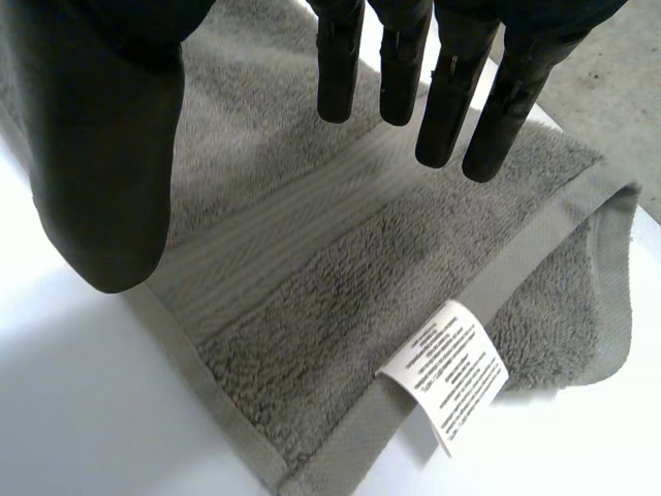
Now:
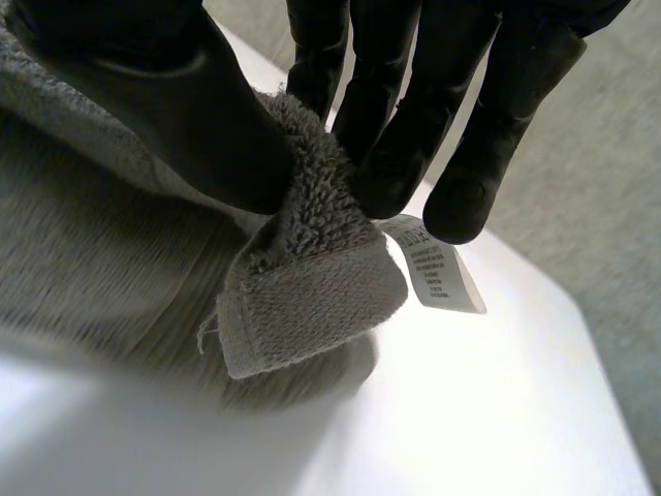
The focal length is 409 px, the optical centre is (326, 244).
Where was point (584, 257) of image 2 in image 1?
out of view
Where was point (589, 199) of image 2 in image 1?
out of view
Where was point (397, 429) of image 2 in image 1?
[615, 456]
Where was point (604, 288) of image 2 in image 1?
out of view
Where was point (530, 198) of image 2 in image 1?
out of view
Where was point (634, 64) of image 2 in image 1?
out of view
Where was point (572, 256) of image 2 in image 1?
out of view
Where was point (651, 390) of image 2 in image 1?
out of view
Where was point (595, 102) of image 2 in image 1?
out of view
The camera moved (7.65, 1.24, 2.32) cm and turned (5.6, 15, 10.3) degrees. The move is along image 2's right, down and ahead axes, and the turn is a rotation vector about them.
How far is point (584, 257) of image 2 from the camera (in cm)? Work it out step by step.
Same point in image 1: out of view, so can't triangulate
Depth ≈ 62.9 cm
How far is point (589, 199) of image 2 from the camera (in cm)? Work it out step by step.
Same point in image 1: out of view, so can't triangulate
Depth ≈ 60.2 cm
